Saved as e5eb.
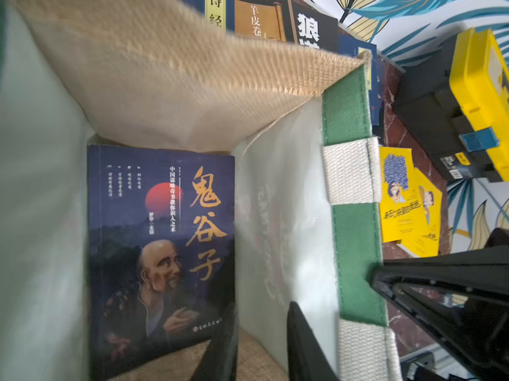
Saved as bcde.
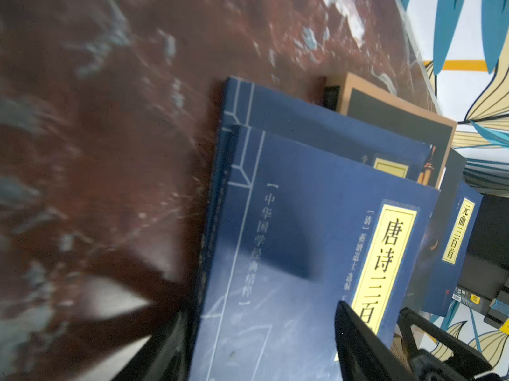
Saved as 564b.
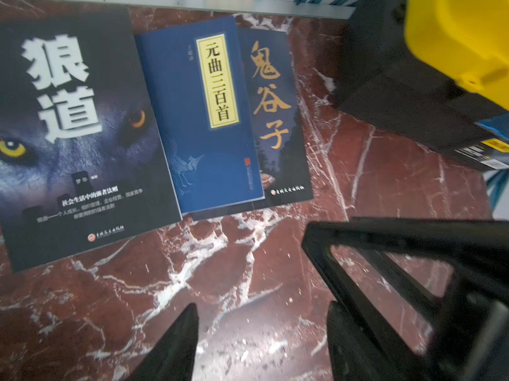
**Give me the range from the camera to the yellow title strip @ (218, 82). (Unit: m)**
0.226 m

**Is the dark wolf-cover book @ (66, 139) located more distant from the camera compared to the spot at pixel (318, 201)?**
no

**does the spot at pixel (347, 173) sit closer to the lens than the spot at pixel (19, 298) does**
no

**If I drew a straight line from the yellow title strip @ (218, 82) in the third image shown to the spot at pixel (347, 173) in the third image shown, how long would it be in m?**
0.208 m

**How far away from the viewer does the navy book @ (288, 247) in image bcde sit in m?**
0.087 m

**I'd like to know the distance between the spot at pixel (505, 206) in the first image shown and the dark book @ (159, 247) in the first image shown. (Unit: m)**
0.916 m

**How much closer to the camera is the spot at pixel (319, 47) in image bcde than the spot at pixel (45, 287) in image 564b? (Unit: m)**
0.098 m

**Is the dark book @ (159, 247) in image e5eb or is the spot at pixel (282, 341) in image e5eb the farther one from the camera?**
the dark book @ (159, 247) in image e5eb

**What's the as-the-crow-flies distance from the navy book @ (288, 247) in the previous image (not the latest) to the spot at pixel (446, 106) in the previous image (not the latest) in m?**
0.351 m

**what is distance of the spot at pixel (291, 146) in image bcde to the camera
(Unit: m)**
0.078 m

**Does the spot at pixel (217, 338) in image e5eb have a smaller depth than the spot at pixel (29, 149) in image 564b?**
yes

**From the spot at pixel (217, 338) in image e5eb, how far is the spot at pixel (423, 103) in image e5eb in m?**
0.646 m

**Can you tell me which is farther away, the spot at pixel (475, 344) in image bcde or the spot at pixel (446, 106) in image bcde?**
the spot at pixel (475, 344) in image bcde

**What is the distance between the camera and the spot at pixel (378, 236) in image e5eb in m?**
0.134 m

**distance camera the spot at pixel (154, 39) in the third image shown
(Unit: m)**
0.228 m

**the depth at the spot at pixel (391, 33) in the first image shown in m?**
0.542 m

